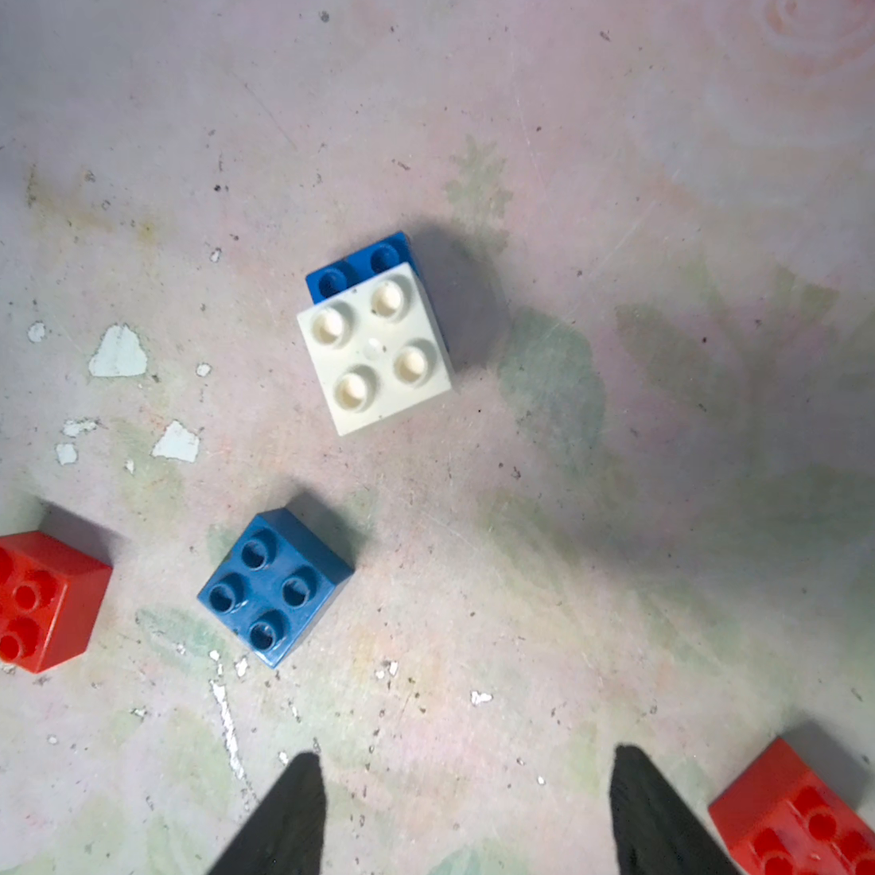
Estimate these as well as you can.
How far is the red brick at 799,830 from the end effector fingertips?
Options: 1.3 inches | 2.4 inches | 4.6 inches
4.6 inches
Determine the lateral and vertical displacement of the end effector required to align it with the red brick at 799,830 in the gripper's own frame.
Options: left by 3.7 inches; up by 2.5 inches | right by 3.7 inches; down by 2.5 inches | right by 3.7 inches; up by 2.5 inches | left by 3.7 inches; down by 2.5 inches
right by 3.7 inches; down by 2.5 inches
